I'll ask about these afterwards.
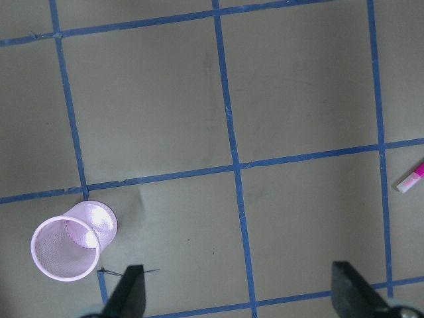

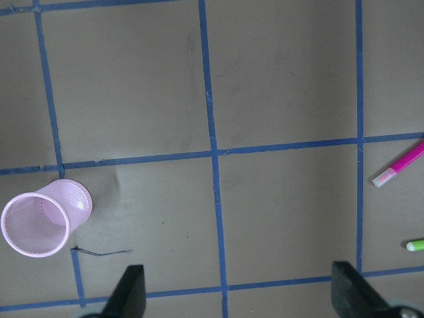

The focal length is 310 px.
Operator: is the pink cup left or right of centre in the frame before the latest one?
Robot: left
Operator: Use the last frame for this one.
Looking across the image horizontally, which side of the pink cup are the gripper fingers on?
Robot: right
